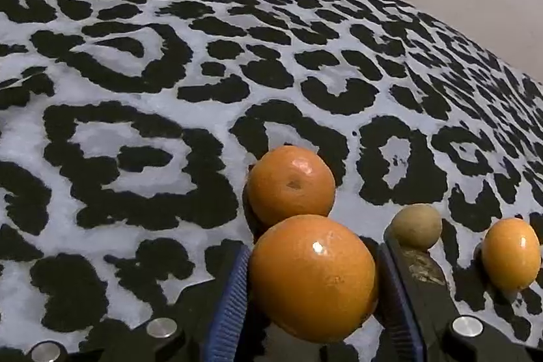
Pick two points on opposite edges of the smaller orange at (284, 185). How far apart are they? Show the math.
Physical span: about 4.0 cm
Edge pixels: (243, 197), (331, 173)
Apparent span = sqrt((331 - 243)^2 + (197 - 173)^2) = 91 px
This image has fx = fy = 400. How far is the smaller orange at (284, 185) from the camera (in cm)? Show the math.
Depth = focal length * physical span / apparent span = 400 * 4.0 / 91 = 17.6 cm
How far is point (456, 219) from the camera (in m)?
0.241
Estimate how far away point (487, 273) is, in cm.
21.2
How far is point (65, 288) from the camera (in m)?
0.121
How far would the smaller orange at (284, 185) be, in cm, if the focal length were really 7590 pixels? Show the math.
Depth = focal length * physical span / apparent span = 7590 * 4.0 / 91 = 333.6 cm
